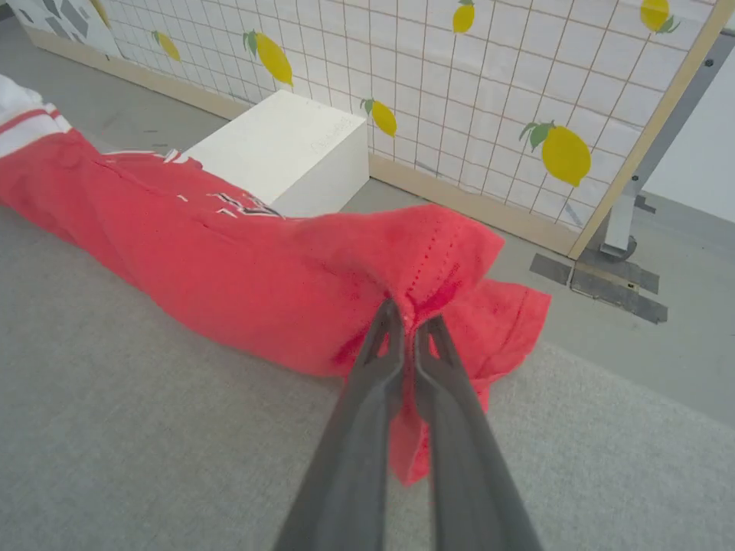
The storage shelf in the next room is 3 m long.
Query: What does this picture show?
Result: A gripper holds a piece of red fabric with white details above a grey surface, with a white box and a lemon-patterned grid panel behind it.
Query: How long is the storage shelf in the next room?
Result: 3 m
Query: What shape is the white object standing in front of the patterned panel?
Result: A rectangular box
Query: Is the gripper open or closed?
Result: The gripper is closed on the red fabric.
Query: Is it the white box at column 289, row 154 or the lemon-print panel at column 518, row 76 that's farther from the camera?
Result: The white box
